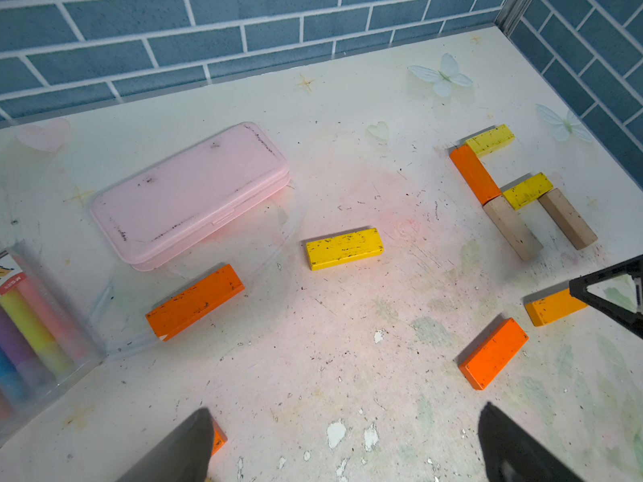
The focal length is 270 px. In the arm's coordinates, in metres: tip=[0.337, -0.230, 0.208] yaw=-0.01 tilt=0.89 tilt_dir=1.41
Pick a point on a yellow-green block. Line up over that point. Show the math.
Yellow-green block: at (331, 252)
Where the gripper would land: (310, 391)
Gap right in the picture ≈ 0.016 m
Gap up in the picture ≈ 0.136 m
Picture right, in the arm's axes = (cos(yaw), sin(yaw)) = (cos(-0.01), sin(-0.01)) = (1.000, -0.010)
Picture up, in the arm's axes = (-sin(yaw), cos(yaw)) = (0.010, 1.000)
Move = gap right × picture right + gap up × picture up = 0.016 × (1.000, -0.010) + 0.136 × (0.010, 1.000) = (0.017, 0.136) m
Target = tip + move = (0.337, -0.230) + (0.017, 0.136) = (0.354, -0.094) m
Length of the move = √(0.017² + 0.136²) = 0.137 m
Lined up already (within 0.02 m)? 0.137 ≥ 0.02, so no
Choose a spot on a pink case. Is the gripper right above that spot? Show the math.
Pink case: at (157, 213)
Where the gripper would land: (310, 391)
Gap right in the picture ≈ -0.167 m
Gap up in the picture ≈ 0.157 m
Picture right, in the arm's axes = (cos(yaw), sin(yaw)) = (cos(-0.01), sin(-0.01)) = (1.000, -0.010)
Picture up, in the arm's axes = (-sin(yaw), cos(yaw)) = (0.010, 1.000)
Move = gap right × picture right + gap up × picture up = -0.167 × (1.000, -0.010) + 0.157 × (0.010, 1.000) = (-0.165, 0.159) m
Target = tip + move = (0.337, -0.230) + (-0.165, 0.159) = (0.172, -0.071) m
Length of the move = √((-0.165)² + 0.159²) = 0.229 m
Lined up (within 0.02 m)? 0.229 ≥ 0.02, so no
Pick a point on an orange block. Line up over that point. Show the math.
Orange block: at (481, 367)
Where the gripper would land: (310, 391)
Gap right in the picture ≈ 0.183 m
Gap up in the picture ≈ 0.021 m
Picture right, in the arm's axes = (cos(yaw), sin(yaw)) = (cos(-0.01), sin(-0.01)) = (1.000, -0.010)
Picture up, in the arm's axes = (-sin(yaw), cos(yaw)) = (0.010, 1.000)
Move = gap right × picture right + gap up × picture up = 0.183 × (1.000, -0.010) + 0.021 × (0.010, 1.000) = (0.183, 0.019) m
Target = tip + move = (0.337, -0.230) + (0.183, 0.019) = (0.520, -0.211) m
Length of the move = √(0.183² + 0.019²) = 0.184 m
Lined up already (within 0.02 m)? 0.184 ≥ 0.02, so no
